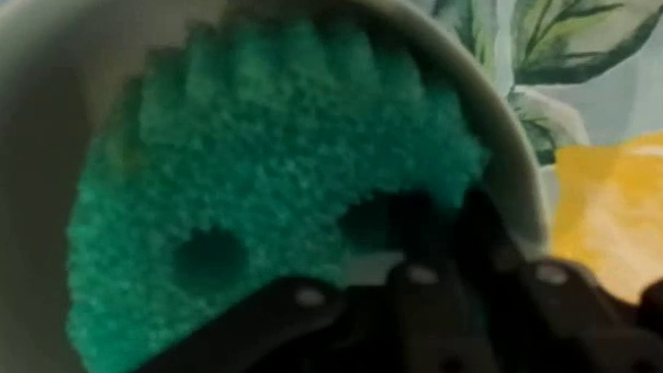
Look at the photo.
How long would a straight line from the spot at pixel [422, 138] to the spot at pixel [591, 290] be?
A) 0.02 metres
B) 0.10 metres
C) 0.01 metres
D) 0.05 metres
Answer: D
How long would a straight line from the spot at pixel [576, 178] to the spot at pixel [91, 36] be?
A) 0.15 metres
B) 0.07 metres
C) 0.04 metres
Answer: A
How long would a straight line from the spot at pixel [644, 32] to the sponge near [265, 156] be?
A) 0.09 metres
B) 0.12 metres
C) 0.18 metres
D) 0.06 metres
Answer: B
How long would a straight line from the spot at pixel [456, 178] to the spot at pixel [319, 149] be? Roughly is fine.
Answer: 0.03 metres
